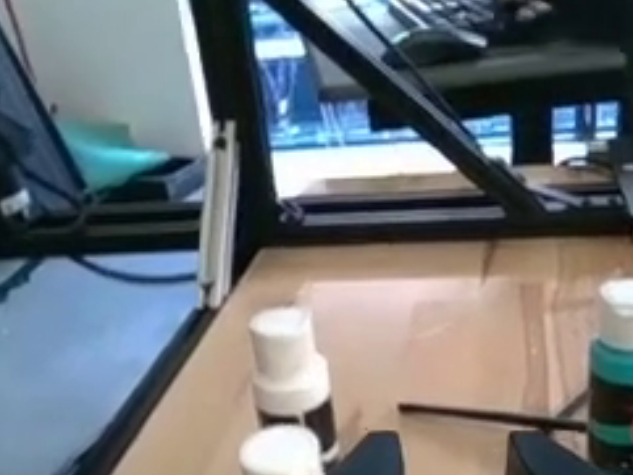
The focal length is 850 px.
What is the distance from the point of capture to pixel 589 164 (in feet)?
2.551

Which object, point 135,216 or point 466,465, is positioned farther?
point 135,216

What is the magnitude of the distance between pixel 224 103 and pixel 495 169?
216 mm

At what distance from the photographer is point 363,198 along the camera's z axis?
753mm

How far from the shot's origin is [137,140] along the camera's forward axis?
12.459 feet

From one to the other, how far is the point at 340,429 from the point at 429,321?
0.431ft

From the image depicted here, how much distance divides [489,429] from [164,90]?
3.424 m

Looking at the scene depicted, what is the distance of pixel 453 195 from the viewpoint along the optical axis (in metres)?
0.725

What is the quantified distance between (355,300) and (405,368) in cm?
10.8

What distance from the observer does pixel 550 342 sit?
0.514 m

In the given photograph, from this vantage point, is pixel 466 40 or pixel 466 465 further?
pixel 466 40

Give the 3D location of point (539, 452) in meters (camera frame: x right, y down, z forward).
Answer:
(0.025, 0.024, 0.093)

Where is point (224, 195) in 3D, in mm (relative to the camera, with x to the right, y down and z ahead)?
(-68, -31, 664)

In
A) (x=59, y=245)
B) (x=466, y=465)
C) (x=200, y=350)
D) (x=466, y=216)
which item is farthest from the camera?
(x=59, y=245)

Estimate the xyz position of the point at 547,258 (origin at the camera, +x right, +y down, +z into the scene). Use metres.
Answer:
(0.175, 0.016, 0.632)

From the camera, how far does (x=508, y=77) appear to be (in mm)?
969

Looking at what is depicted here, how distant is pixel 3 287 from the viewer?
3.034 meters

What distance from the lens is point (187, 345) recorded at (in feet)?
1.891

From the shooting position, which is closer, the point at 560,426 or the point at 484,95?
the point at 560,426

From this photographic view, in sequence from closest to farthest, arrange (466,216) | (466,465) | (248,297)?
(466,465) → (248,297) → (466,216)

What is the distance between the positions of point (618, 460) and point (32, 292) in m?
2.801

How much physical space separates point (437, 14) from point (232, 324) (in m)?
0.743

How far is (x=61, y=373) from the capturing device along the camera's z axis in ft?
7.654
